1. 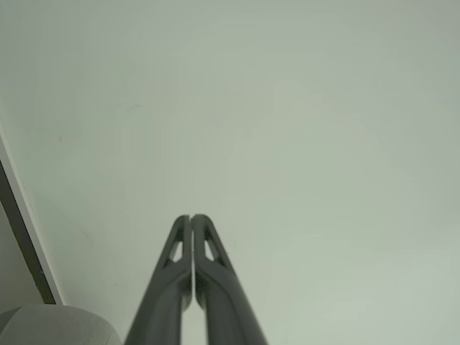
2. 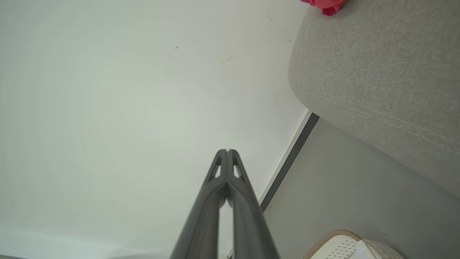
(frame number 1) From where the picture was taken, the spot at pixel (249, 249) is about eighty-one centimetres away.
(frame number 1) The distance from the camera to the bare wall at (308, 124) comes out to sixty-six centimetres.
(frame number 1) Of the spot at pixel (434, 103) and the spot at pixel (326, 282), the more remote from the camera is the spot at pixel (326, 282).
